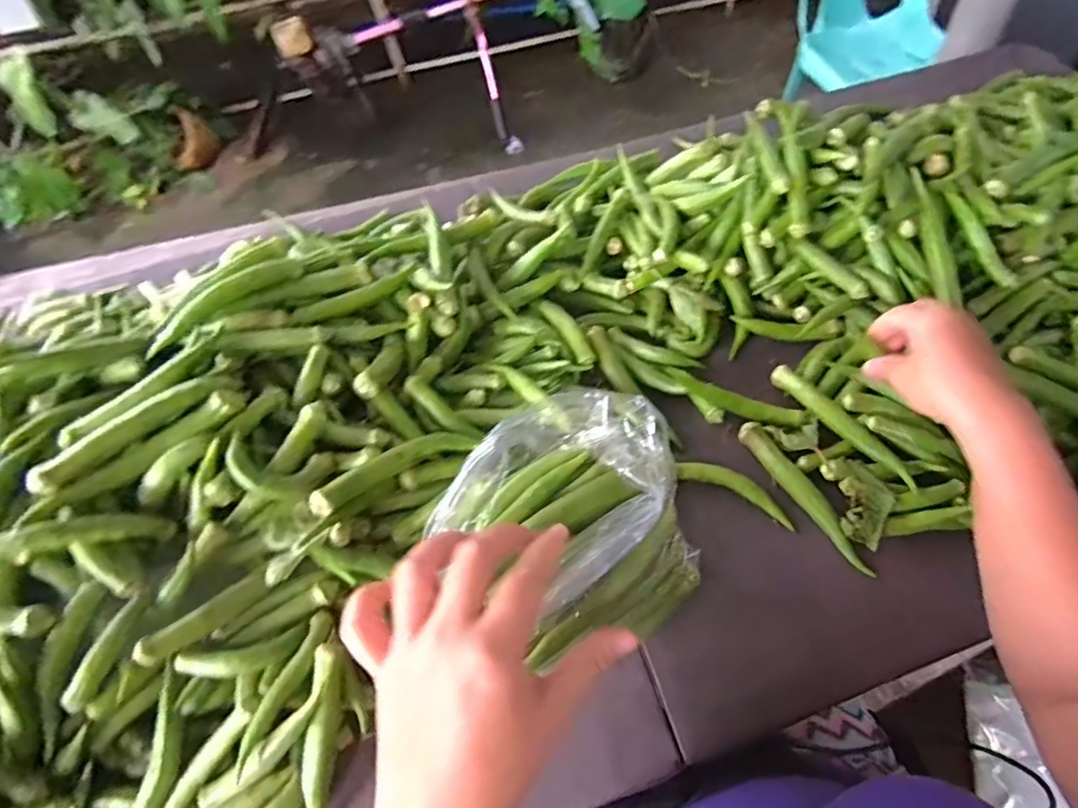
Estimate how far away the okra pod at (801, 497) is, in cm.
51.7
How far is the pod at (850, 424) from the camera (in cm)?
53.3
